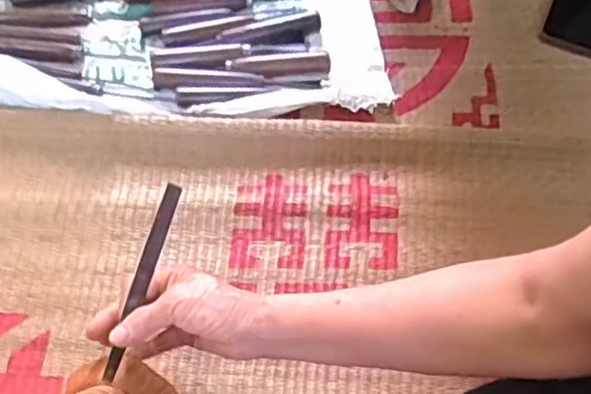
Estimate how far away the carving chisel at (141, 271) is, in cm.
53.4
